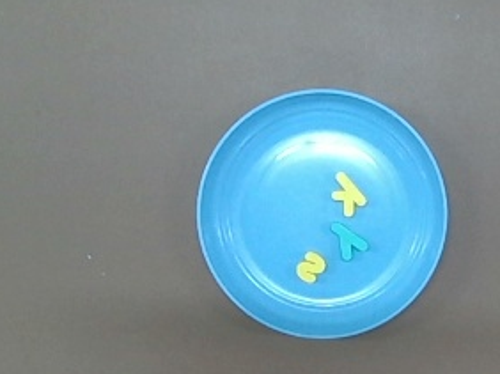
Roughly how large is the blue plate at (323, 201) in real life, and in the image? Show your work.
Actual span ≈ 19.6 cm
Edges: (197, 214), (445, 214)
Span in the image = 445 - 197 = 248 px
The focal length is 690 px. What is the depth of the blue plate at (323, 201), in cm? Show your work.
Depth = focal length · actual span / span in the image = 690 · 19.6 / 248 = 54.5 cm
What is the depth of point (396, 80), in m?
0.555
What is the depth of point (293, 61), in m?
0.556
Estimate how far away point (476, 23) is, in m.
0.549
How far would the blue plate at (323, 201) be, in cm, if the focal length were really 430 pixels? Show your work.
Depth = focal length · actual span / span in the image = 430 · 19.6 / 248 = 34.0 cm
